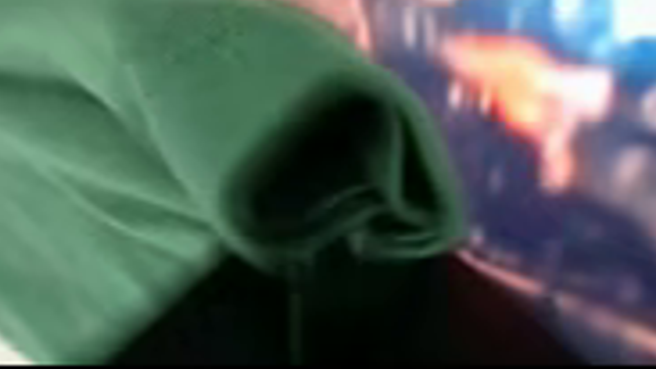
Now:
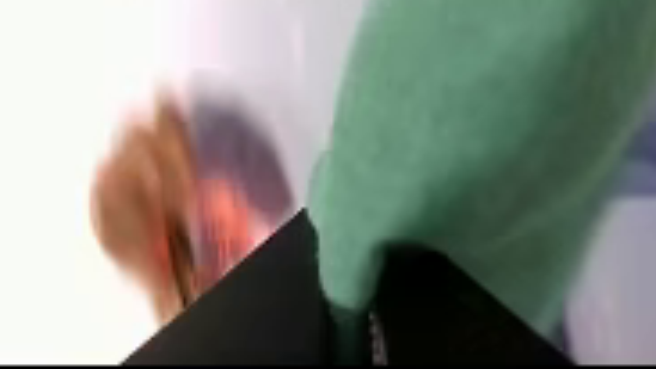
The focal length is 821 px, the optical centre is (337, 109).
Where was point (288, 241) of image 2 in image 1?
on the gripper
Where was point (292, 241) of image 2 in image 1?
on the gripper
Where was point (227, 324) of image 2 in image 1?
on the gripper
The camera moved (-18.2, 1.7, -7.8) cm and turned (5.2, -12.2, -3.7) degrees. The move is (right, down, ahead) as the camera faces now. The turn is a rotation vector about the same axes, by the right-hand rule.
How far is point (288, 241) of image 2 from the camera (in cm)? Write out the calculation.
Match in image 1: it moves with the camera, so can't triangulate
Depth by eye ≈ 16.7 cm
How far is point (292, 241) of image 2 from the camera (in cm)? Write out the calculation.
Match in image 1: it moves with the camera, so can't triangulate
Depth by eye ≈ 16.7 cm
